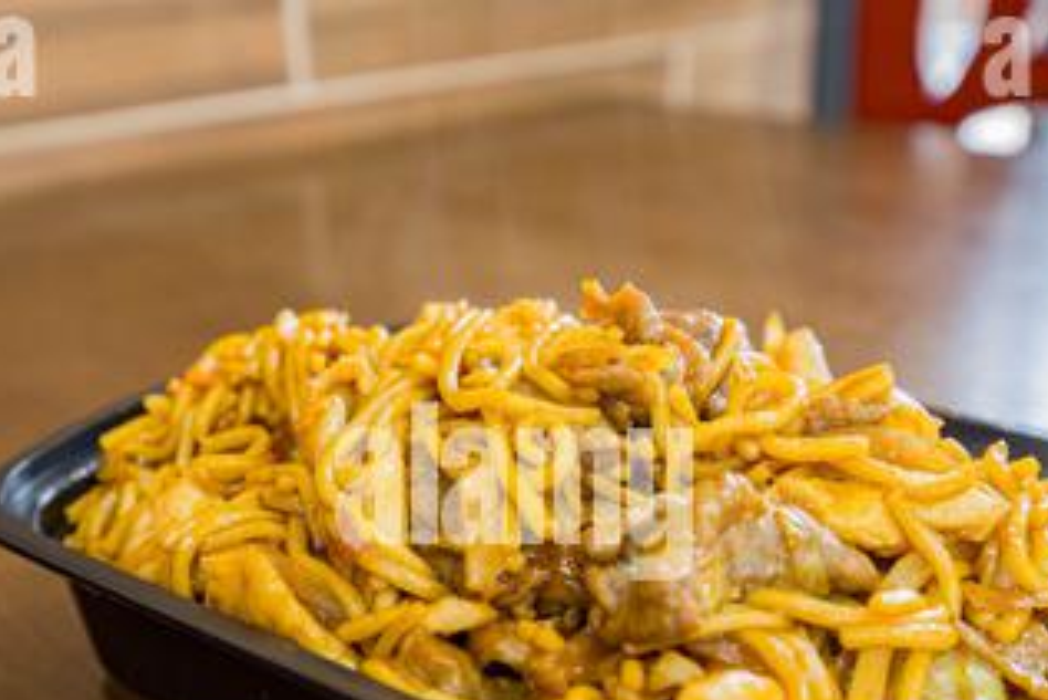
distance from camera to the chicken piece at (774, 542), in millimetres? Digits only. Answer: 419
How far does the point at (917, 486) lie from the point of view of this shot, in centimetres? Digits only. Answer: 43.0
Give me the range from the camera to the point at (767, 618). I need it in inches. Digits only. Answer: 16.1
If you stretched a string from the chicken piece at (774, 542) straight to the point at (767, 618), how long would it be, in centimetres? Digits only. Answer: 1.7
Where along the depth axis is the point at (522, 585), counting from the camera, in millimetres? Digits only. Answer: 427
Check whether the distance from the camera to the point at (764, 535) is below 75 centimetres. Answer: yes
